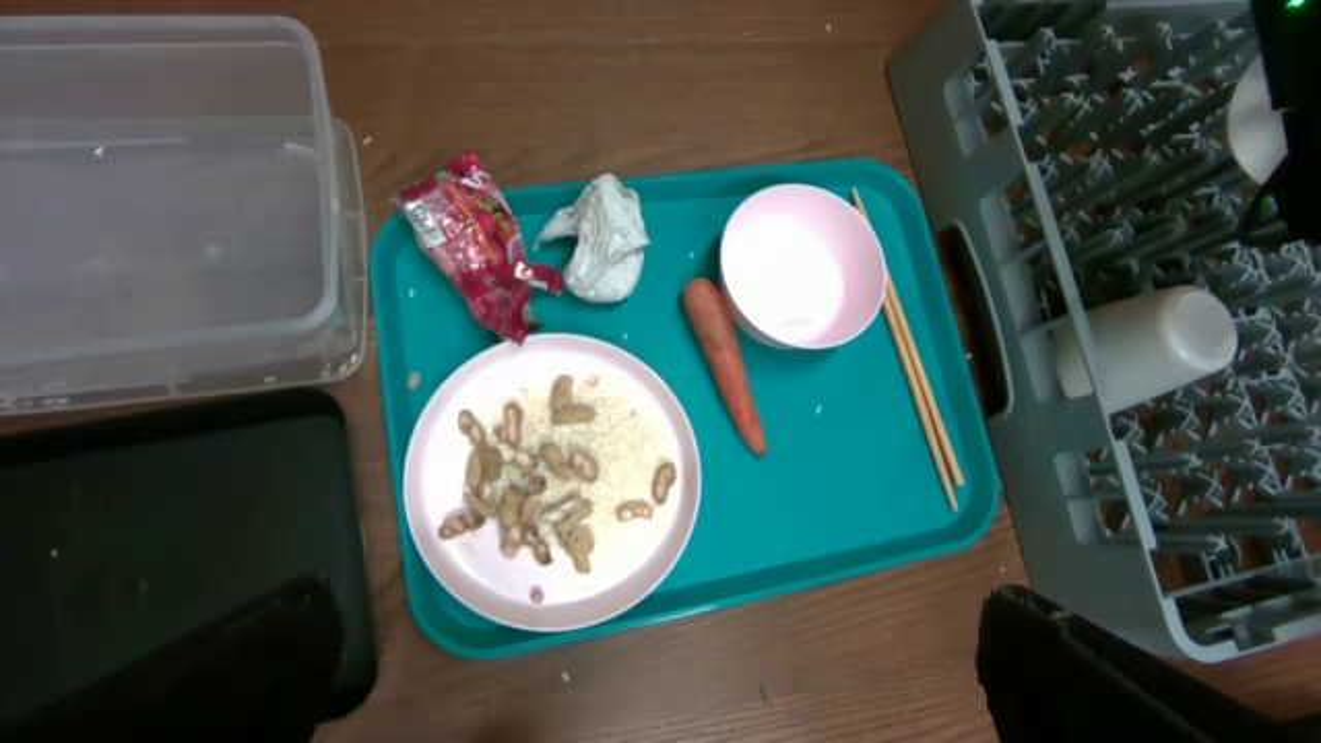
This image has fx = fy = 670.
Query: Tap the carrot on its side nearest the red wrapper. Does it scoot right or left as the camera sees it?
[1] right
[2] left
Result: [1]
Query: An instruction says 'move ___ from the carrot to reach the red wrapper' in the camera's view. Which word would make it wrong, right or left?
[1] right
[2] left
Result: [1]
